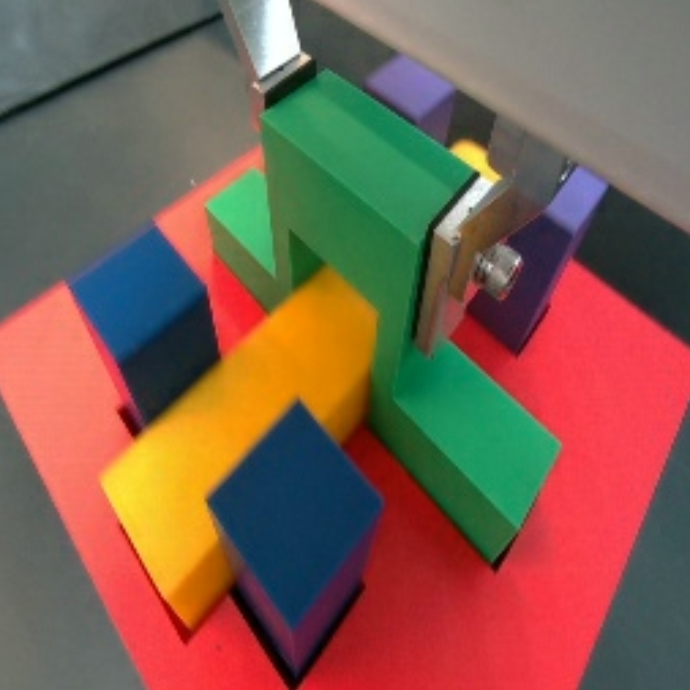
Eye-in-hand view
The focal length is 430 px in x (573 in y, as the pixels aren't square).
**Question:** What distance is the surface at (688,366) from the camera at? Round it.
**Answer:** ~20 centimetres.

**Question:** Give the depth of the surface at (317,486) relative to the camera. Round it.
**Answer:** ~10 centimetres.

**Question:** Find the real distance, not the image one, between the surface at (563,342) and the surface at (320,456). Round it.
**Answer:** ~14 centimetres.

**Question:** At what distance from the camera does the surface at (145,429) appear? Round it.
**Answer:** ~14 centimetres.

**Question:** Estimate the distance that separates the surface at (688,366) and the surface at (28,298). Round it.
**Answer:** ~35 centimetres.

